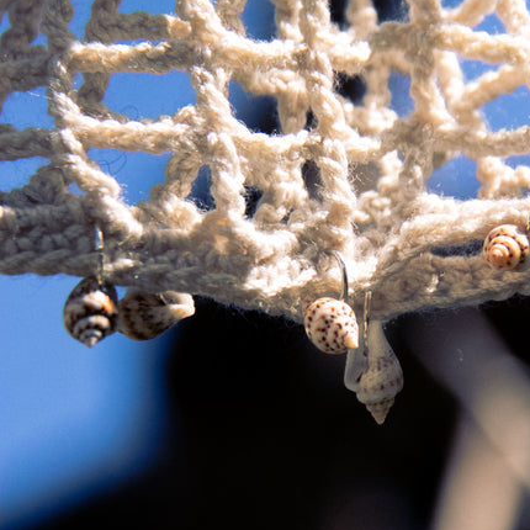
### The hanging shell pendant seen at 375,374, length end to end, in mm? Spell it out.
Twenty millimetres.

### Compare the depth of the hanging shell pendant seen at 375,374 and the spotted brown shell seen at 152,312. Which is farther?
The hanging shell pendant.

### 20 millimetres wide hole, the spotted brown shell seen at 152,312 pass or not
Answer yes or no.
Yes.

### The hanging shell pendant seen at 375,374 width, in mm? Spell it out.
Twelve millimetres.

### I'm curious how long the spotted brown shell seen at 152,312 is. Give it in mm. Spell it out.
Thirteen millimetres.

